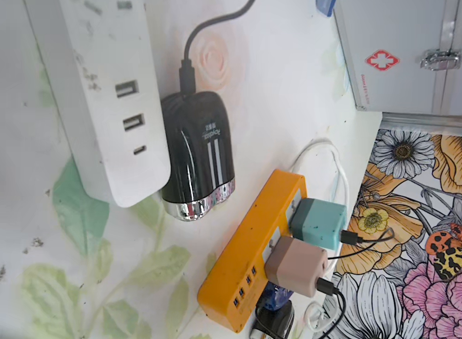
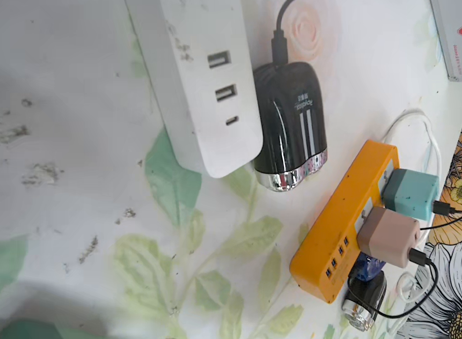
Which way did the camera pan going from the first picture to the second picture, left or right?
left

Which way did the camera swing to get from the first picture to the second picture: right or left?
left

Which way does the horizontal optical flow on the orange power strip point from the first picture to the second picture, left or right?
right

